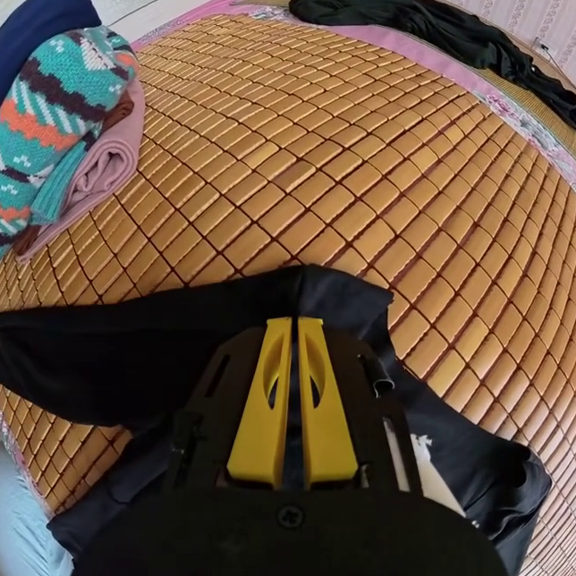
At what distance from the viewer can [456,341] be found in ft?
0.566

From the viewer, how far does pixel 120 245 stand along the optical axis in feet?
0.729

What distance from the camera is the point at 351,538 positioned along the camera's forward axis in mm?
33

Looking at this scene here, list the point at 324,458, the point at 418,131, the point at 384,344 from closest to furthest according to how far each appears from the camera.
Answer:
the point at 324,458 → the point at 384,344 → the point at 418,131

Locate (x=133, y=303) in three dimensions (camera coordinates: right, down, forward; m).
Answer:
(-0.138, 0.011, 0.201)

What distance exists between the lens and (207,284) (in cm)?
19.7

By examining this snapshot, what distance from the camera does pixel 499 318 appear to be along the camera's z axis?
174 millimetres

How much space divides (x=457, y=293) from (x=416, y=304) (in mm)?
42

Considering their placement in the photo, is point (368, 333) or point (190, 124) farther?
point (190, 124)

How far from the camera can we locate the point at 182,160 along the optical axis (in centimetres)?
24.2

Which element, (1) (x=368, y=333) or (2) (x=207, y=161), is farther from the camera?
(2) (x=207, y=161)

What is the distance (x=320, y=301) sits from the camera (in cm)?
18.1

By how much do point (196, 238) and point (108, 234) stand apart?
0.367 feet

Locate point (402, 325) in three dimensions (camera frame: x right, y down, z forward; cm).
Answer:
(8.8, 2.7, 18.0)

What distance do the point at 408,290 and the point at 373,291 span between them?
0.104ft

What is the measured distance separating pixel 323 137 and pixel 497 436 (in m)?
0.329

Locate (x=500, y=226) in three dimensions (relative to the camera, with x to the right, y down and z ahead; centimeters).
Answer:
(21.5, -7.0, 19.8)

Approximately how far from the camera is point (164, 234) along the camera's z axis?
21.8 centimetres

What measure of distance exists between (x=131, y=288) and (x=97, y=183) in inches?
5.54

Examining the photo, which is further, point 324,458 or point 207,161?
point 207,161

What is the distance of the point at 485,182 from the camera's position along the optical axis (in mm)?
214

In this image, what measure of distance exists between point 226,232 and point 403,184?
0.552ft

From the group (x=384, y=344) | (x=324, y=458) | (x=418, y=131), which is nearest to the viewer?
(x=324, y=458)
